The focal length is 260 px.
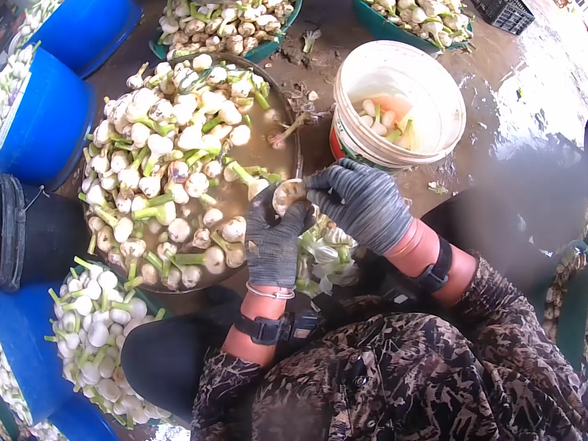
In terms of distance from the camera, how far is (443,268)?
0.262 m

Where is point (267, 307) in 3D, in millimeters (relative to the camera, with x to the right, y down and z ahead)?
(-32, 105, 296)

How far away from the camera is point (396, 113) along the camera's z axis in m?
0.690

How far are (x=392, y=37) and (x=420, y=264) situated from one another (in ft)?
2.635

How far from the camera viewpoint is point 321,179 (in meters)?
0.290

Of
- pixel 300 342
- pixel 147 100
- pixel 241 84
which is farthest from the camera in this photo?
pixel 241 84

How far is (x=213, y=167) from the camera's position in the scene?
532 mm

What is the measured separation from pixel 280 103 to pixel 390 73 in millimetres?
299

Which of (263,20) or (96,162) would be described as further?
(263,20)

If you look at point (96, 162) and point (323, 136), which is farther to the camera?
point (323, 136)

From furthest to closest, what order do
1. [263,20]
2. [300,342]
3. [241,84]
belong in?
[263,20]
[241,84]
[300,342]

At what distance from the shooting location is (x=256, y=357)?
286mm

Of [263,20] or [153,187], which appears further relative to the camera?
[263,20]

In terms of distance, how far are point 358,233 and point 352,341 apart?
122 millimetres

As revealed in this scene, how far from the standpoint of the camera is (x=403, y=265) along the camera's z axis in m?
0.276

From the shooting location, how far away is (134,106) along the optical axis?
1.258 ft

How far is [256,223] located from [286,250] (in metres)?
0.056

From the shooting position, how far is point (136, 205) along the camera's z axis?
48.1 cm

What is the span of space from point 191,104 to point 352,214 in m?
0.424

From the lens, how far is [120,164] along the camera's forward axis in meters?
0.466

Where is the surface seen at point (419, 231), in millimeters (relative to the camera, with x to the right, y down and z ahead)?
(149, 12, 278)

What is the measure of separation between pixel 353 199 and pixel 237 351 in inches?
8.97

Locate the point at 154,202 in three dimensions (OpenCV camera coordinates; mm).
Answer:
(-290, -38, 477)
